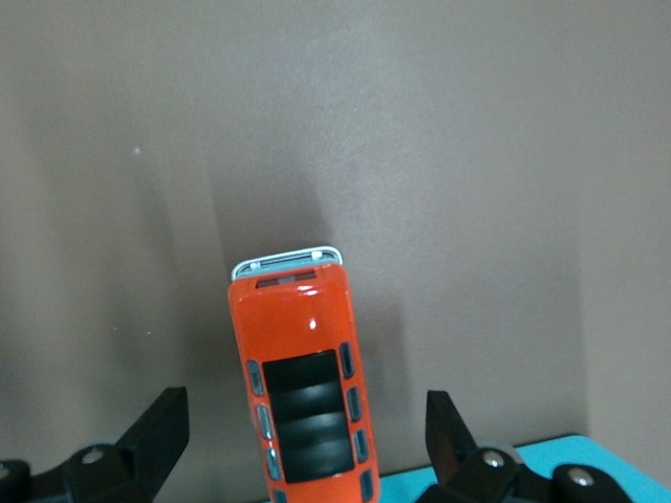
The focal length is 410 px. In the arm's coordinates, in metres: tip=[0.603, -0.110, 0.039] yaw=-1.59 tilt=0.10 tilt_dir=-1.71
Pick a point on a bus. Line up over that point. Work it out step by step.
Bus: at (304, 383)
Spot straight below the gripper: (311, 400)
Gap right in the picture ≈ -0.003 m
Gap up in the picture ≈ 0.015 m
Picture right, in the arm's axes = (cos(yaw), sin(yaw)) = (cos(-1.59), sin(-1.59)) = (-0.019, -1.000)
Picture up, in the arm's axes = (-sin(yaw), cos(yaw)) = (1.000, -0.019)
Move = gap right * picture right + gap up * picture up = -0.003 * (-0.019, -1.000) + 0.015 * (1.000, -0.019) = (0.015, 0.003) m
Goal = tip + move = (0.603, -0.110) + (0.015, 0.003) = (0.618, -0.107) m
Length of the move = sqrt(0.015^2 + 0.003^2) = 0.015 m
Lined up to begin with (within 0.02 m)? 0.015 < 0.02, so yes
